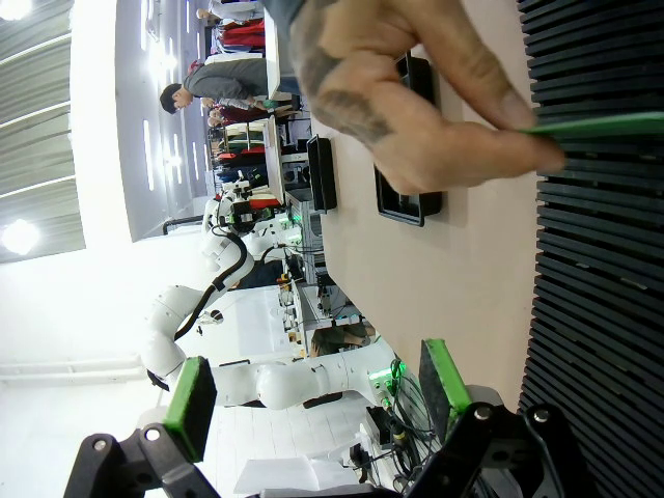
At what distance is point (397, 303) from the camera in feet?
1.870

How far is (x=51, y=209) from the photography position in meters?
3.750

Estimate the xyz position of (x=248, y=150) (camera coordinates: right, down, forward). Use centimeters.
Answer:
(-91.7, -113.2, 377.8)

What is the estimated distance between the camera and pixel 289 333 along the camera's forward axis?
8.867 feet

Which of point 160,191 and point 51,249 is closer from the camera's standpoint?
point 51,249

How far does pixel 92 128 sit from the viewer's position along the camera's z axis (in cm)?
360.2

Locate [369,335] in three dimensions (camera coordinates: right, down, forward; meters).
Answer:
(0.304, 0.683, 3.257)

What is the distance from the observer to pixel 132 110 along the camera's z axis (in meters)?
4.218

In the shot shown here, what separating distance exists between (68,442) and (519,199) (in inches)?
182.86

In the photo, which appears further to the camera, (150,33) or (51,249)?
(150,33)

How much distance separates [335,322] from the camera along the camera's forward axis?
9.476 feet

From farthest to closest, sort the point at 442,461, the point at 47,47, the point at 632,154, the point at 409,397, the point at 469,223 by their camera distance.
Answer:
the point at 47,47
the point at 409,397
the point at 469,223
the point at 632,154
the point at 442,461

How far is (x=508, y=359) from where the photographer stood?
0.301 metres

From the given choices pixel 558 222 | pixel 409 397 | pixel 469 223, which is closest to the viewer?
pixel 558 222

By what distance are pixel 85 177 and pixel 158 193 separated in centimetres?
154.6

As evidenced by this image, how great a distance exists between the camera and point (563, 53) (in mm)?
164

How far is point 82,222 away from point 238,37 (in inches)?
139.73

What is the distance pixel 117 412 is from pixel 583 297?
4.767 meters

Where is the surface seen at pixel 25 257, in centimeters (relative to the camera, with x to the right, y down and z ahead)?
(-410.8, -0.6, 376.1)

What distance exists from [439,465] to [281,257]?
3.215 metres

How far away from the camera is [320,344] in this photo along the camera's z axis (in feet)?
10.343

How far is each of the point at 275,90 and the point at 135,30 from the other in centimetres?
395.6

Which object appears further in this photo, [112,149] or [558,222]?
[112,149]
